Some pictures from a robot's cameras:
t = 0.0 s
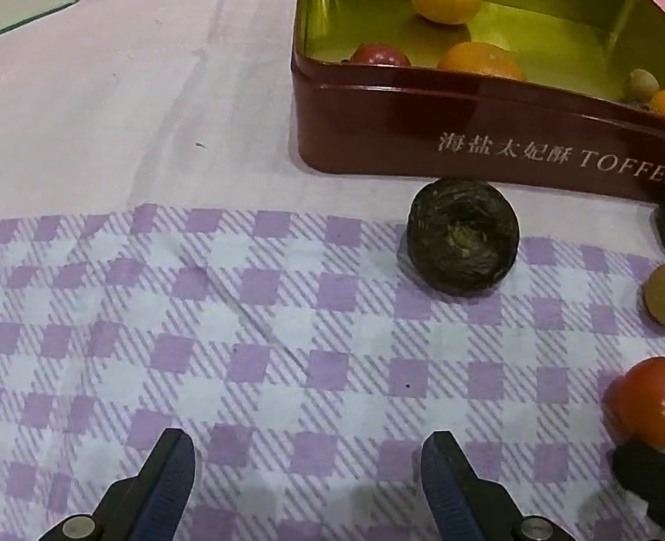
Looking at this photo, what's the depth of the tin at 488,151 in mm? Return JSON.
{"estimate_mm": 167}
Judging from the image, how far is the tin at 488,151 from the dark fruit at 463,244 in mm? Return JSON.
{"estimate_mm": 50}
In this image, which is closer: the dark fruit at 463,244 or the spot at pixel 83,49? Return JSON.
{"estimate": "dark fruit at 463,244"}
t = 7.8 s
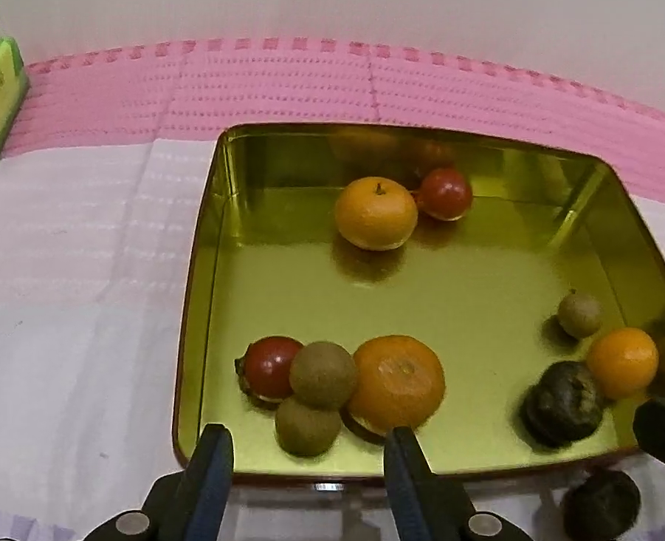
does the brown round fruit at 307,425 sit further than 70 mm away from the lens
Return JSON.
{"estimate": true}
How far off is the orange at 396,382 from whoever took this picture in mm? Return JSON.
{"estimate_mm": 169}
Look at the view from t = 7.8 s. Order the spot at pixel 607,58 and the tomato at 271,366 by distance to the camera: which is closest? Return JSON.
{"estimate": "tomato at 271,366"}
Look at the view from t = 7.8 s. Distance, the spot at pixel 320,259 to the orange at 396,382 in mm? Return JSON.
{"estimate_mm": 91}
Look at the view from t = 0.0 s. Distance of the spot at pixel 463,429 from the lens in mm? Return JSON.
{"estimate_mm": 130}
